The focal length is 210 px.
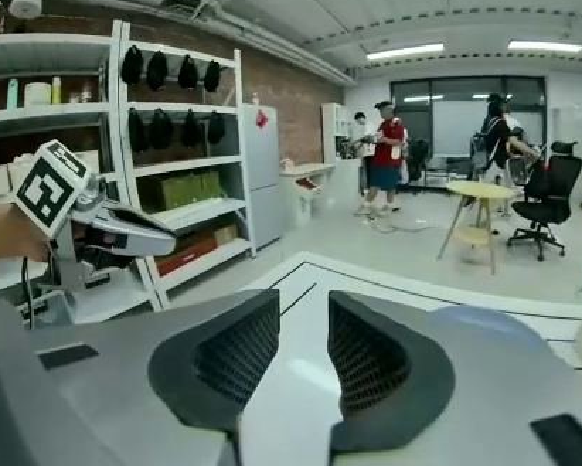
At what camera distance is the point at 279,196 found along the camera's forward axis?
2.404 metres

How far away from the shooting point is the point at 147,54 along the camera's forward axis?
3.312 ft

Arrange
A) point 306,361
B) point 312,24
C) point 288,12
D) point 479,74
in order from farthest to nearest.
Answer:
point 479,74 → point 312,24 → point 288,12 → point 306,361

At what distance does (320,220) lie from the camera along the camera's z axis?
10.228 ft

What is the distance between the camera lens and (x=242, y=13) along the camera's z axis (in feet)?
5.965

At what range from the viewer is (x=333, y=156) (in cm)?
404.5

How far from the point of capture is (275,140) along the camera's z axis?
2.152m

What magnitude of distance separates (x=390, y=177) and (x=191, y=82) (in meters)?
2.658

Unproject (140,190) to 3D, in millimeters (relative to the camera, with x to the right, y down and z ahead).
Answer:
(-1328, -321, 1671)

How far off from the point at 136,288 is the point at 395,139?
3232mm

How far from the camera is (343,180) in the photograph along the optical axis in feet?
12.489

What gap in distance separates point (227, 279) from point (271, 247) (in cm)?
68.3

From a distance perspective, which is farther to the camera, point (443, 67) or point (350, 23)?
point (443, 67)

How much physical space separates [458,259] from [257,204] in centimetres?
203.9

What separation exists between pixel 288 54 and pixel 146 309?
3551mm

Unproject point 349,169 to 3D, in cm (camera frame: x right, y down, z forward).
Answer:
(110.7, -119.0, 385.0)

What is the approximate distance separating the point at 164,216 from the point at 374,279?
5.271ft

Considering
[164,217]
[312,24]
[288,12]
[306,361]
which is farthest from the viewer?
[312,24]

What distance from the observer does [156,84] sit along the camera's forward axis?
1.078m

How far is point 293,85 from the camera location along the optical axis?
3093 mm

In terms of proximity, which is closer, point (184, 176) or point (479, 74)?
point (184, 176)

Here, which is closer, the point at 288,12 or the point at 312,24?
the point at 288,12

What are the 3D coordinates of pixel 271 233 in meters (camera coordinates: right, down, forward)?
(-0.220, 0.003, 2.403)
